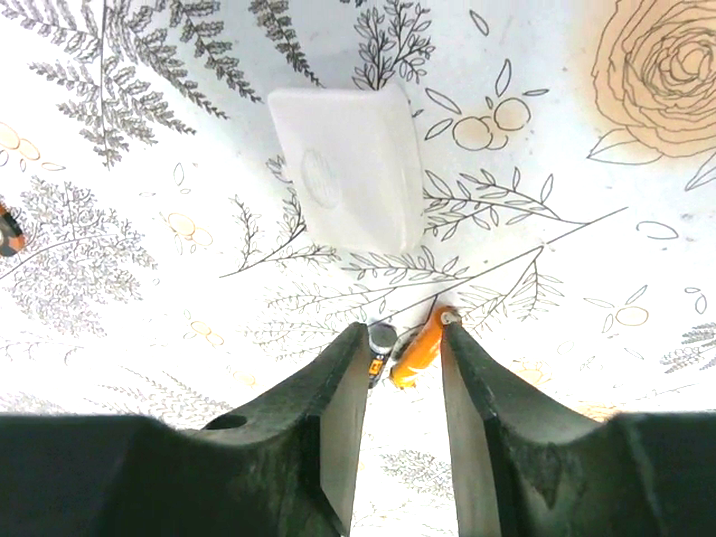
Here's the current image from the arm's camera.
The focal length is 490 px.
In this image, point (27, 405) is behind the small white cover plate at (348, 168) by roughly 229 millimeters.
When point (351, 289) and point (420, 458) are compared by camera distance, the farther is point (420, 458).
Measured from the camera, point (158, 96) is 137 millimeters away.
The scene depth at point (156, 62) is 130 millimeters.
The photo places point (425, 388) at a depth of 200 millimeters.
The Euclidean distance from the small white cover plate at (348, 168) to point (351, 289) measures 54 millimeters.
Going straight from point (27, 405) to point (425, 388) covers 304 millimeters.
